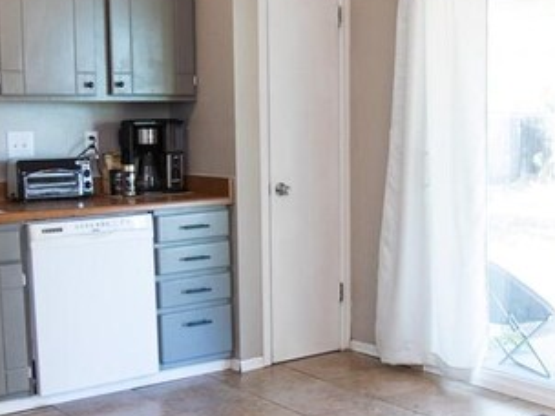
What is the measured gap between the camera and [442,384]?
4.61 m

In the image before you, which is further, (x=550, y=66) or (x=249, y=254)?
(x=249, y=254)

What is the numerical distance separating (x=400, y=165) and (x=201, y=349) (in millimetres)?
1438

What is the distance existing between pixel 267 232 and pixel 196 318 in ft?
1.97

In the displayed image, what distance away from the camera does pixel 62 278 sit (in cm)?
438

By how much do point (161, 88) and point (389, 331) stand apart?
1.79 metres

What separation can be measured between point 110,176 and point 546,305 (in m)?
2.42

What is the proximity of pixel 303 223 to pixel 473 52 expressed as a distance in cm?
138

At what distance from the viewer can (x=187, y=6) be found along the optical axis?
5.04m

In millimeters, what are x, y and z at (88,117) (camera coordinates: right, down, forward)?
(-1020, -487, 5064)

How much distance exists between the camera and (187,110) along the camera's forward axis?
5.21 metres

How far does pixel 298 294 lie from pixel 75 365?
1.31 m

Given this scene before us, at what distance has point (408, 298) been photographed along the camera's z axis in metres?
4.80

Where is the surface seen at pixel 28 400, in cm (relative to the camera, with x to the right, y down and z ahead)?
(-117, 91, 437)

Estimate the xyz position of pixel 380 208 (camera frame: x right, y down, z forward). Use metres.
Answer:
(0.58, 0.01, 5.07)

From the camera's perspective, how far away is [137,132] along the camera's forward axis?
503 cm

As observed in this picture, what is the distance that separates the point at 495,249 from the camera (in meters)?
4.52

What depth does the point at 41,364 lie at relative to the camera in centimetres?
435

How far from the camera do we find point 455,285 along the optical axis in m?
4.54
